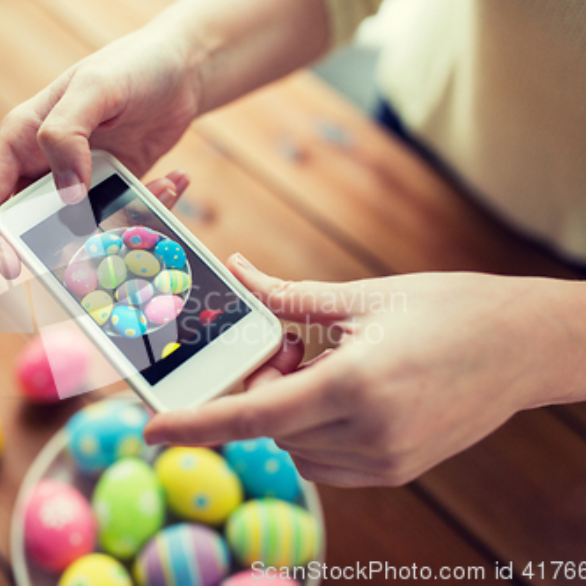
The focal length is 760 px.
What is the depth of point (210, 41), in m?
0.399
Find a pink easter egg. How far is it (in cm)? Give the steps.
Position in the image: (58, 525)
Edge pixels: (55, 481), (60, 571)
Size in the image = √((60 − 55)² + (571 − 481)²) = 90 px
Actual size ≈ 4.7 cm
Distance = focal length × actual size / size in the image = 760 × 4.7 / 90 = 39.7 cm
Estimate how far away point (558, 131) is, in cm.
40.5
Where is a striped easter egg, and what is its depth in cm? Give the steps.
Position in the image: (273, 534)
Edge pixels: (227, 528), (319, 539)
Size in the image = √((319 − 227)² + (539 − 528)²) = 93 px
Actual size ≈ 4.9 cm
Distance = focal length × actual size / size in the image = 760 × 4.9 / 93 = 40.0 cm
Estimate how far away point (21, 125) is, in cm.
35.6
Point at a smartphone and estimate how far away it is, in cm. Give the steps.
Position in the image: (141, 285)
Edge pixels: (29, 187), (243, 377)
Size in the image = √((243 − 29)² + (377 − 187)²) = 286 px
Actual size ≈ 12.8 cm
Distance = focal length × actual size / size in the image = 760 × 12.8 / 286 = 34.0 cm
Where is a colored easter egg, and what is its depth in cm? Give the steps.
Position in the image: (127, 507)
Edge pixels: (122, 558), (134, 458)
Size in the image = √((134 − 122)² + (558 − 458)²) = 101 px
Actual size ≈ 5.4 cm
Distance = focal length × actual size / size in the image = 760 × 5.4 / 101 = 40.6 cm
